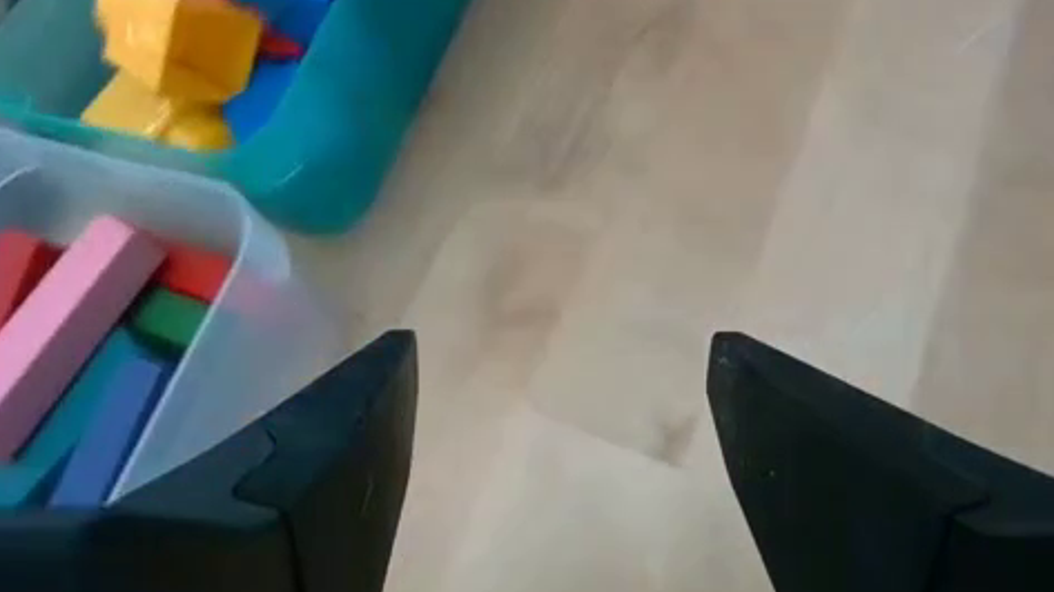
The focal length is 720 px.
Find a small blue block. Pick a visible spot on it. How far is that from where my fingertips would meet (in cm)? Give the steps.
Where the fingertips would meet: pixel (563, 375), depth ≈ 11.0 cm
Small blue block: pixel (255, 101), depth ≈ 24.6 cm
Ahead = object depth − fingertip depth = 24.6 − 11.0 = 13.6 cm
Right of the fingertips ≈ -9.2 cm
Down from the fingertips ≈ -7.0 cm
Straight-line distance = √(ahead² + right² + down²) = √(13.6² + (-9.2)² + (-7.0)²) = 17.8 cm
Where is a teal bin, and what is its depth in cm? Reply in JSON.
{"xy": [308, 165], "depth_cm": 21.7}
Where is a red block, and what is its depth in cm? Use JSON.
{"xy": [23, 254], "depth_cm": 22.6}
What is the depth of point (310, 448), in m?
0.070
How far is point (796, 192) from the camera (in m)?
0.212
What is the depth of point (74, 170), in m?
0.212
